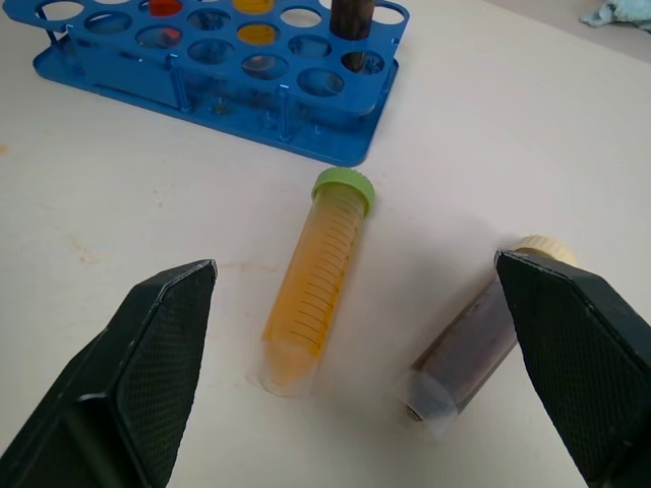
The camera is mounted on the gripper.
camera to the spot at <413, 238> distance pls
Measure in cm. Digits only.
23.9
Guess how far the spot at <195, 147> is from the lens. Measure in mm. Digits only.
267
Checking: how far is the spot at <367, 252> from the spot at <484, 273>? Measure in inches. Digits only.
2.7
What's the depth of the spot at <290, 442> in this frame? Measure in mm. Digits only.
170
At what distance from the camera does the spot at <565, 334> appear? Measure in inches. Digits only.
2.9
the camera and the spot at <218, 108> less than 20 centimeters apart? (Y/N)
N
